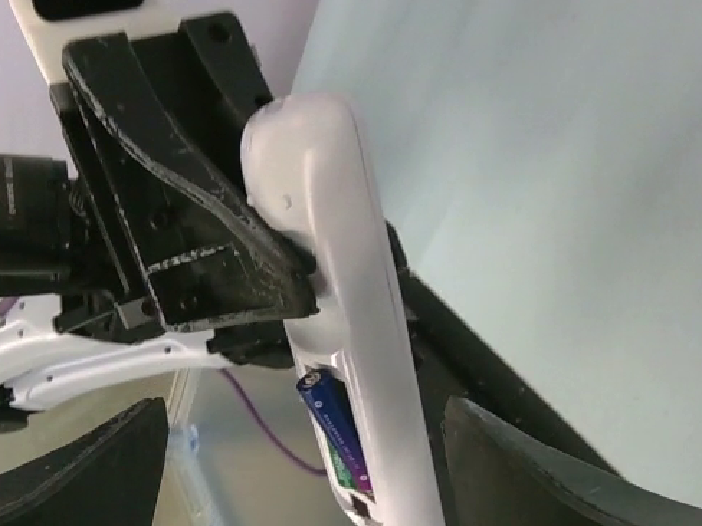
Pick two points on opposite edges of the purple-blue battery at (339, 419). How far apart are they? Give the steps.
Physical span ≈ 3.4 cm
Opposite edges: (310, 370), (366, 464)
Span in pixels = √((366 − 310)² + (464 − 370)²) = 109 px
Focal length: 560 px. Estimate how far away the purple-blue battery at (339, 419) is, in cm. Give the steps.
Distance from the camera = focal length × physical span / span in pixels = 560 × 3.4 / 109 = 17.5 cm
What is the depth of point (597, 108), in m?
0.350
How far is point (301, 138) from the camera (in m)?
0.132
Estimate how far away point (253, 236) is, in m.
0.147
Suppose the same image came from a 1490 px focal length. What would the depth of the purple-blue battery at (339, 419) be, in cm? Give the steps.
Distance from the camera = focal length × physical span / span in pixels = 1490 × 3.4 / 109 = 46.5 cm
